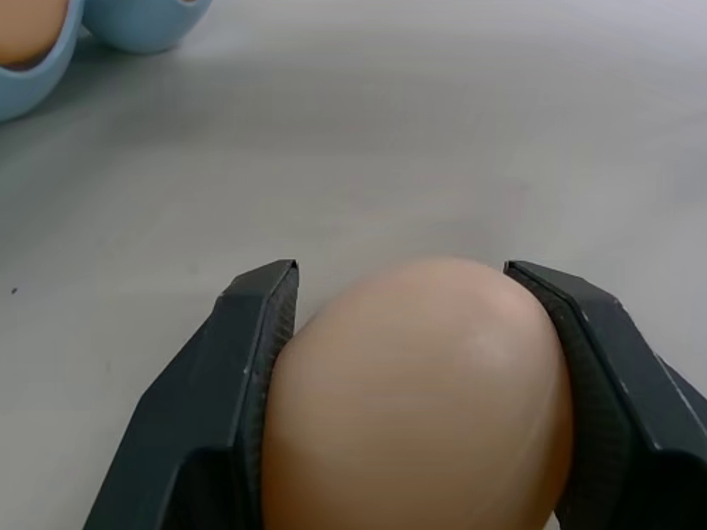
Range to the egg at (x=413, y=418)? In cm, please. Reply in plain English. The camera is 6.5 cm from the egg at (x=413, y=418).
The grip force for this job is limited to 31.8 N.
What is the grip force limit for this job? 31.8 N
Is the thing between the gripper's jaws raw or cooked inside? I can't tell from the photo whether it's raw or cooked.
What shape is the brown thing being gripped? A rounded oval
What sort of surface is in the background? A plain, pale grey surface
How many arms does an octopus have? Eight
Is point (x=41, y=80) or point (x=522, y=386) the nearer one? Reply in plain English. Point (x=522, y=386) is closer to the camera.
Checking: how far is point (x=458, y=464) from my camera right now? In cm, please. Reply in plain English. 6.3 cm or so.
